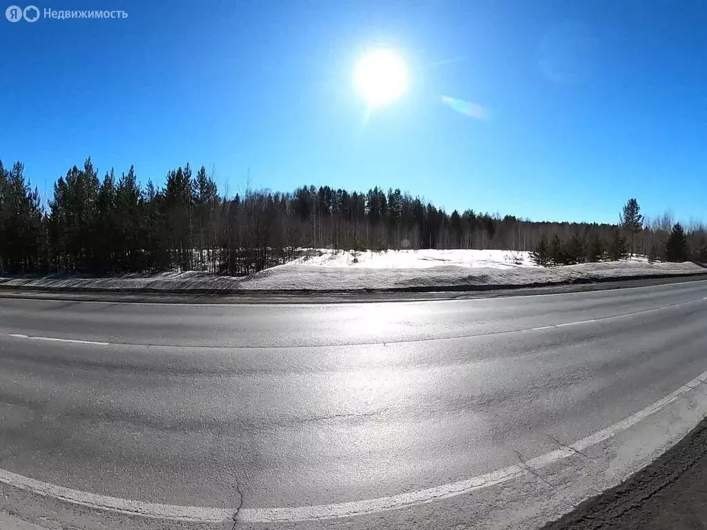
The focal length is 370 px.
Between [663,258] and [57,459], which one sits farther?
[663,258]

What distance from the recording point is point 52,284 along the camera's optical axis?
20688 millimetres

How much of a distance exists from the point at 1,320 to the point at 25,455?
1037cm

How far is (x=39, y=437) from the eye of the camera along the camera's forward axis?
13.1 feet

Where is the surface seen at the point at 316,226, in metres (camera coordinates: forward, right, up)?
(51.44, -5.17, 5.36)

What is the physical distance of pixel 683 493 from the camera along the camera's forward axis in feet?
10.6

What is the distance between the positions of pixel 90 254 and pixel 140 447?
28.4 meters

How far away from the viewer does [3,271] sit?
28.6 metres

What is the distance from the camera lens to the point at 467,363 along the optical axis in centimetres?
653

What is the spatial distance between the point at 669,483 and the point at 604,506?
929 millimetres

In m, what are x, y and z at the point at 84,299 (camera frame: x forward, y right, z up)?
(15.39, -11.27, -1.43)

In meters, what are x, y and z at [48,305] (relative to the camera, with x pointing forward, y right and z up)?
(14.00, -11.62, -1.54)

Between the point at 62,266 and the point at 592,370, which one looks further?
the point at 62,266

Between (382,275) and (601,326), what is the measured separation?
10047 mm

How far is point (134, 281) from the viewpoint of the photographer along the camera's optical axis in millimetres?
19562

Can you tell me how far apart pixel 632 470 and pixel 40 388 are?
7.53m

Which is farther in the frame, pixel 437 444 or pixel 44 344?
pixel 44 344

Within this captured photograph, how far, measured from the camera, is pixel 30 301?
50.3 ft

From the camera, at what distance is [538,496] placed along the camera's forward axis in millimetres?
3068

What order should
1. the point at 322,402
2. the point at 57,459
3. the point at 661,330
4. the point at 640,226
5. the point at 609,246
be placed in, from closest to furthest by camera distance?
1. the point at 57,459
2. the point at 322,402
3. the point at 661,330
4. the point at 609,246
5. the point at 640,226

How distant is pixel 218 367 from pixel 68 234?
2764 centimetres

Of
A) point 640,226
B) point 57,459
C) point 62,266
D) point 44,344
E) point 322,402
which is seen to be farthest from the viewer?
point 640,226

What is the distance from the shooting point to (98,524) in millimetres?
2723
